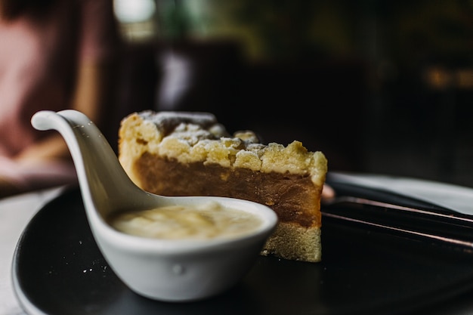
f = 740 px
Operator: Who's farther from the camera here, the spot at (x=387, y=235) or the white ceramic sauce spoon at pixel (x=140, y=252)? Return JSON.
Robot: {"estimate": "spot at (x=387, y=235)"}
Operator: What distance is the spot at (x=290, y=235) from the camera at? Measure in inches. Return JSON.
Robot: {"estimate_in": 14.6}
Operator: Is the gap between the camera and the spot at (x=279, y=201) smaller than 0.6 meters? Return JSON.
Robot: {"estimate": true}
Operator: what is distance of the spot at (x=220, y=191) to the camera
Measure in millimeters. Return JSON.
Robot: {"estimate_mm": 392}
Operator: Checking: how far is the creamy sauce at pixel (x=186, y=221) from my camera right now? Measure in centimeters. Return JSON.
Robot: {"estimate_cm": 31.3}
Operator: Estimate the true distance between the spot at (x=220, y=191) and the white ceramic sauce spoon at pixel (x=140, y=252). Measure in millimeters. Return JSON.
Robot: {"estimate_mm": 112}
